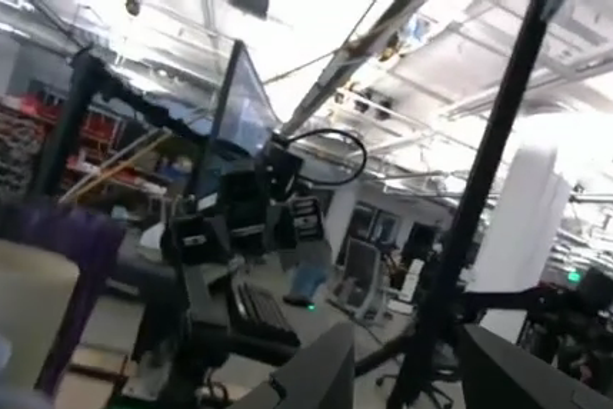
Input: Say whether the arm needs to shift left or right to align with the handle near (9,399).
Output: left
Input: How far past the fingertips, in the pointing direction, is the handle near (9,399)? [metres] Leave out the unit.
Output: 0.096
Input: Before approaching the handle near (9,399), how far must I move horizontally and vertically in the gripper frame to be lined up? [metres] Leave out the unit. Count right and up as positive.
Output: [-0.191, -0.089]
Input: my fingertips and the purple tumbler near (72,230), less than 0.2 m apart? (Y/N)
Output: N.
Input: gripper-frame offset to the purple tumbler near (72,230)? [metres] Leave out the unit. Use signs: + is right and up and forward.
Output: [-0.233, -0.041, 0.236]
